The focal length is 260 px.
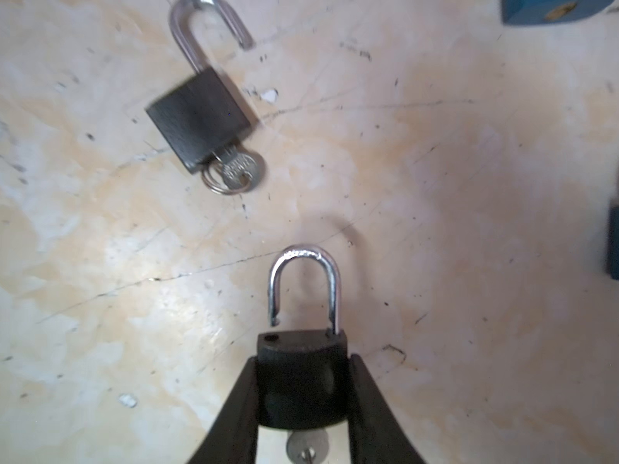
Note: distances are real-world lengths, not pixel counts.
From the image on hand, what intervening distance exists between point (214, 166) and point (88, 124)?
58 millimetres

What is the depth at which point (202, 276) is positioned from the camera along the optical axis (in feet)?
0.38

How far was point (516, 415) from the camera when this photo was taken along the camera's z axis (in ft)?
0.45

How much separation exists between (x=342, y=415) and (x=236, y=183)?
0.278ft

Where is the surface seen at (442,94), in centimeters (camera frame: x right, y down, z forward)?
(6.3, -6.1, 12.5)

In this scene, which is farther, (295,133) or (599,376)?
(599,376)

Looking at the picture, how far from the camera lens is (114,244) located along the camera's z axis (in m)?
0.11

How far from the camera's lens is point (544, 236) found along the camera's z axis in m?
0.13

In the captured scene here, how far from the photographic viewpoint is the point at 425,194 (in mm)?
126

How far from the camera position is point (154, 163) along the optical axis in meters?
0.11

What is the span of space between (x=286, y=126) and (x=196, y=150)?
40mm

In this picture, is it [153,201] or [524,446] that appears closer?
[153,201]

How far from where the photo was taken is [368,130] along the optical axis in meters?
0.12

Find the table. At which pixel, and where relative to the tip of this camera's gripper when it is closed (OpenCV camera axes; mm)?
(44,280), offset (-110, -29, 13)

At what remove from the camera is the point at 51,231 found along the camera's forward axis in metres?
0.11

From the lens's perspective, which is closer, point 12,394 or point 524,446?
point 12,394

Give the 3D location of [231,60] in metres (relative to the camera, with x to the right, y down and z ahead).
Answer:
(-0.035, -0.071, 0.113)

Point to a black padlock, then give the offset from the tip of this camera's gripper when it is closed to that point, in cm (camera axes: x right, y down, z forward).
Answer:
(301,393), offset (0.2, -0.1, -1.3)
